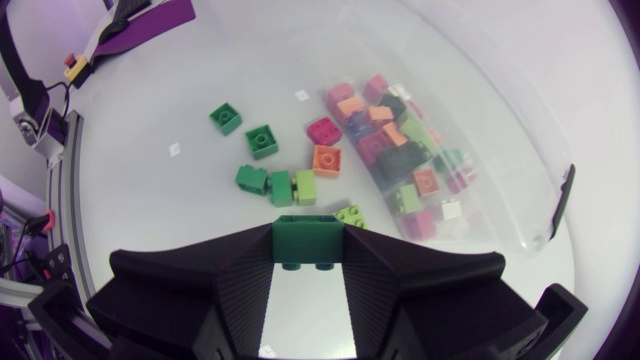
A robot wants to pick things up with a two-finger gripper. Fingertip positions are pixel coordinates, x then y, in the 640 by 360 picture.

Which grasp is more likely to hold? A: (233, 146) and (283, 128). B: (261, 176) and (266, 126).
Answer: A

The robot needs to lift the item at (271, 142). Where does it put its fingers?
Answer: [[242, 153], [281, 138]]

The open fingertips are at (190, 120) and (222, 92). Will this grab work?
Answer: No

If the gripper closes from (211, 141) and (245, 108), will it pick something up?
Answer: Yes

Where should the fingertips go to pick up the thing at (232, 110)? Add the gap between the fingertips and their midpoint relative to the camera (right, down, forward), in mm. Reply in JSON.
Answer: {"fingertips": [[207, 138], [243, 106]], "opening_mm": 68, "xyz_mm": [-116, -64, 290]}

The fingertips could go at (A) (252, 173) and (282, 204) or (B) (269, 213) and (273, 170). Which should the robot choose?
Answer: B

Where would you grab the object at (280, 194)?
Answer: [[261, 210], [271, 168]]

